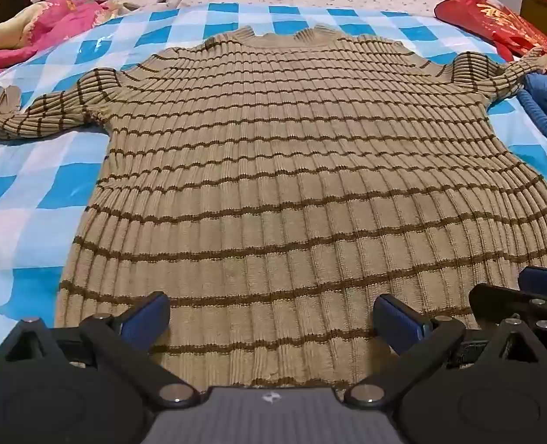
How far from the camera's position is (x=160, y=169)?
215 mm

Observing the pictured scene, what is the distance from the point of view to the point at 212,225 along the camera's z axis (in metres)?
0.177

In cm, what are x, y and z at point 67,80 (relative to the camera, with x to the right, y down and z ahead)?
(-30.1, -20.7, 37.1)

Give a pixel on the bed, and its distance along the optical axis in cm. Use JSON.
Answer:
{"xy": [28, 202], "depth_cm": 21.2}

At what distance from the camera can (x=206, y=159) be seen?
0.218 meters

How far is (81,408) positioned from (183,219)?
13.9cm

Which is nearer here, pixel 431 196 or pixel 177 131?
pixel 431 196

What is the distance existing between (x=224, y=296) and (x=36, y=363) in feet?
0.337

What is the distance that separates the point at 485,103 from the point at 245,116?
0.866ft

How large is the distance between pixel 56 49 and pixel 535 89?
72.4 centimetres

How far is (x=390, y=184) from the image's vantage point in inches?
7.61

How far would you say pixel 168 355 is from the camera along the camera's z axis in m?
0.137

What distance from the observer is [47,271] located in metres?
0.172

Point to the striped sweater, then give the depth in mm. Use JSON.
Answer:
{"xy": [290, 180], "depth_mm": 197}

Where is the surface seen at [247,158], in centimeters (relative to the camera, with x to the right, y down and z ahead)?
(-1.7, -4.2, 21.4)

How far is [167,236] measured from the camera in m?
0.173

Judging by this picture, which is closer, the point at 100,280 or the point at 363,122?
the point at 100,280

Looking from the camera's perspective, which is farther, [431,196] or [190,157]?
[190,157]

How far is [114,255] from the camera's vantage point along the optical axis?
166 mm
